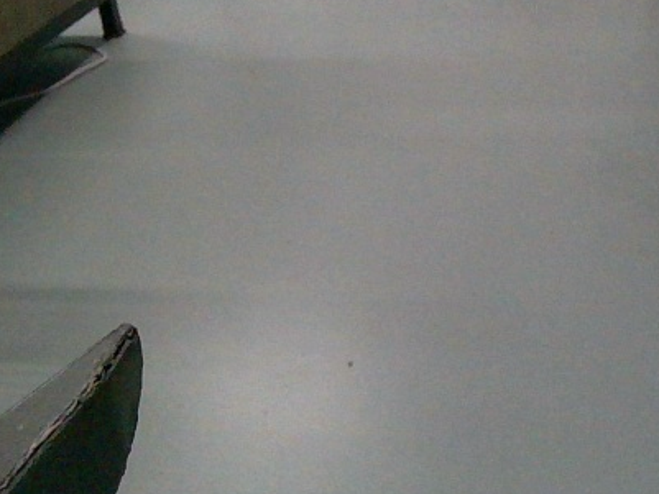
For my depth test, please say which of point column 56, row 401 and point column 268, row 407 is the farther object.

point column 268, row 407

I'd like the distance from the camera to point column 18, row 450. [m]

0.073 meters

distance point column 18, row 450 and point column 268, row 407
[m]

0.707 meters

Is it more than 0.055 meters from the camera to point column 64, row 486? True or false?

true

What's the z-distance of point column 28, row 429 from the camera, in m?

0.076 meters

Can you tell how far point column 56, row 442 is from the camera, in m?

0.077 meters

